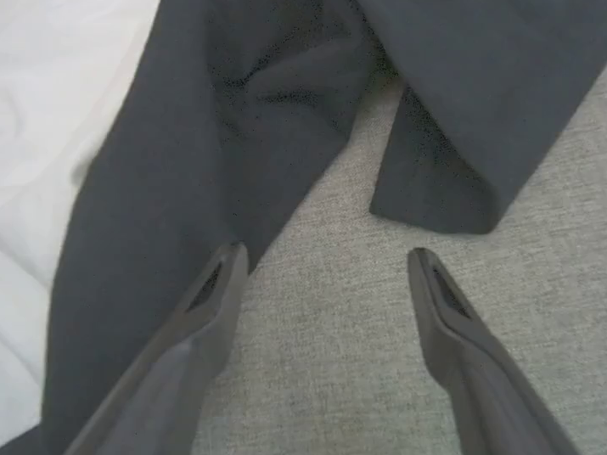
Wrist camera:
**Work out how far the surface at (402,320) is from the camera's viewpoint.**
13.2 centimeters.

